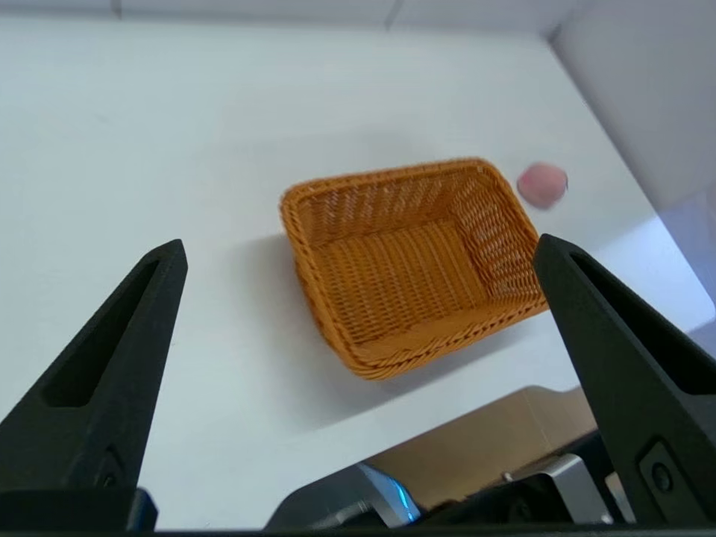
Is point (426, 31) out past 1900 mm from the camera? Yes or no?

no

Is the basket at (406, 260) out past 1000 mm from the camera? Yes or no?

no

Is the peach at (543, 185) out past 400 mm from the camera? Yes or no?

yes

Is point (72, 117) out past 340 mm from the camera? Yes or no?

yes

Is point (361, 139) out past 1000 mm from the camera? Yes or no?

no

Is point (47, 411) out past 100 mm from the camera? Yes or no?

no

